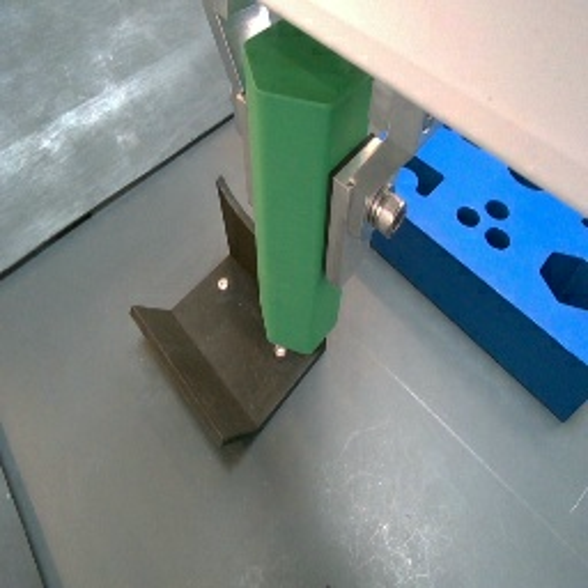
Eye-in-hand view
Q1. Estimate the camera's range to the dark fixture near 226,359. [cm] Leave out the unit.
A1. 29.2

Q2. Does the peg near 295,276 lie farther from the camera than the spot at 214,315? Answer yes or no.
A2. no

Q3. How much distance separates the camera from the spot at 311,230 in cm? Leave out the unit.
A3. 12.5

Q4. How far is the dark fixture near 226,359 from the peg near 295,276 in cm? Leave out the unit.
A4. 16.7

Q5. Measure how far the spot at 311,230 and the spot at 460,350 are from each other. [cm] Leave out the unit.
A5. 22.0

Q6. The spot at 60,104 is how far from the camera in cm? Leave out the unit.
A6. 38.1

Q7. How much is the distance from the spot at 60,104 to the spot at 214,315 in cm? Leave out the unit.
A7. 25.5

